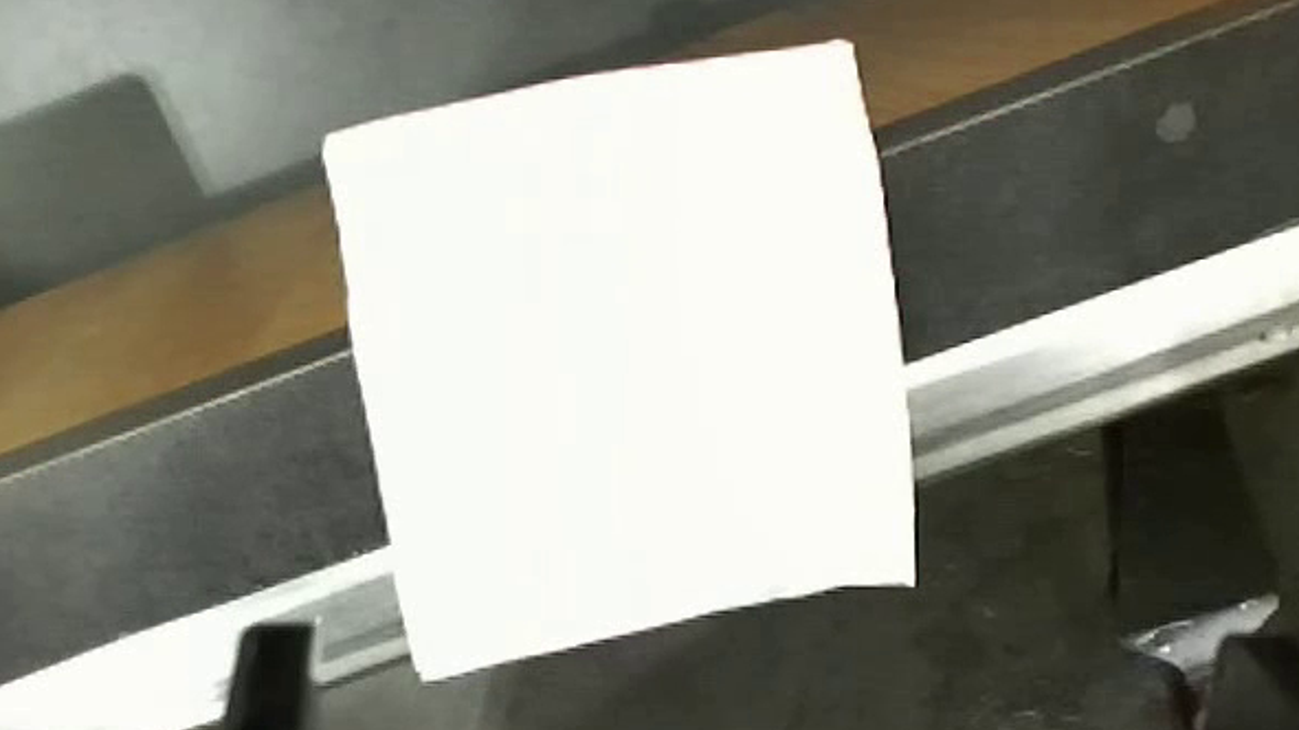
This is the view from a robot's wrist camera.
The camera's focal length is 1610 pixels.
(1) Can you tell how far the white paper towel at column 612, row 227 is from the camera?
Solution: 42.5 centimetres
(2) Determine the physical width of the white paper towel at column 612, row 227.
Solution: 14.2 centimetres
